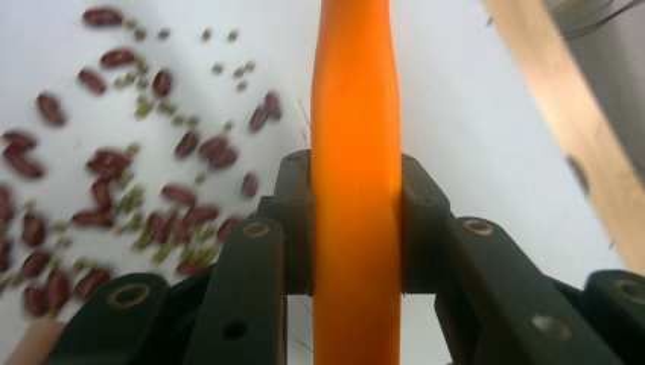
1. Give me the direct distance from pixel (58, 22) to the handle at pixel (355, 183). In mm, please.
About 178 mm apart.
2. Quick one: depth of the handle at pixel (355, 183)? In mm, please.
About 75 mm from the camera.
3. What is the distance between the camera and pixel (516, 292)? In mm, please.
53 mm, roughly.
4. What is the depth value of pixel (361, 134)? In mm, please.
74 mm.
